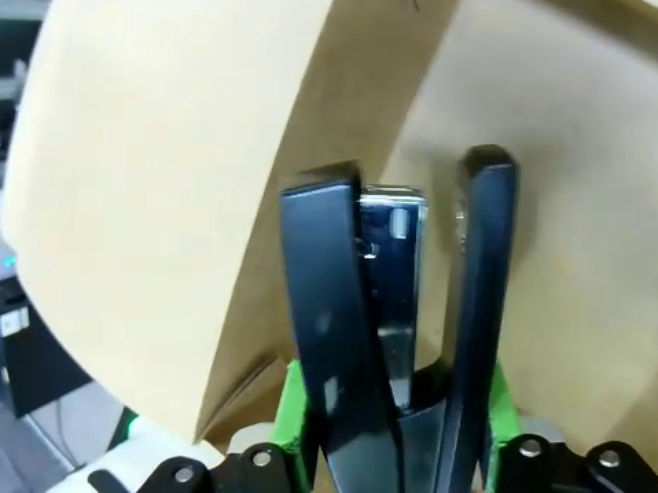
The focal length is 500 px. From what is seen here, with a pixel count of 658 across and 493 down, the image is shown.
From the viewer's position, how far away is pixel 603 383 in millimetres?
196

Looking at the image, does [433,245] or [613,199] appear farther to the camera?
[433,245]

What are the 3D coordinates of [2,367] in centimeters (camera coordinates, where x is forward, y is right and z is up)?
(154.5, -121.8, -43.0)

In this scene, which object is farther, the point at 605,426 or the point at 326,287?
the point at 605,426

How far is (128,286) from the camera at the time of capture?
20.5 cm

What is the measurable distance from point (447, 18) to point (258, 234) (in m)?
0.117

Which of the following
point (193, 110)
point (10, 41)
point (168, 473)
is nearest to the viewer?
point (168, 473)

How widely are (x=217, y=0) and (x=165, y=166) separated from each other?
2.50 inches

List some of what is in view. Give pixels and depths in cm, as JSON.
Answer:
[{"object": "black stapler", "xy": [337, 316], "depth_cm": 11.2}]

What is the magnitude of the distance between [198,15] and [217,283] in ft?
0.311

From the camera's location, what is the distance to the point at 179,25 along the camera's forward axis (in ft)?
0.535

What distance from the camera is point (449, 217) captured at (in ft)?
0.701

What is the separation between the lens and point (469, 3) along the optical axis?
0.188m

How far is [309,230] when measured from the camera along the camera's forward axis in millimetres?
107

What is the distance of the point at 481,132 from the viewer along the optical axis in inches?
7.86

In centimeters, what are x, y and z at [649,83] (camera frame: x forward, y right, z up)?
(16.0, 12.3, 6.5)

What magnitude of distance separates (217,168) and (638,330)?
0.181 meters

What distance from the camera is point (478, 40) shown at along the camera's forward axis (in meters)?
0.190
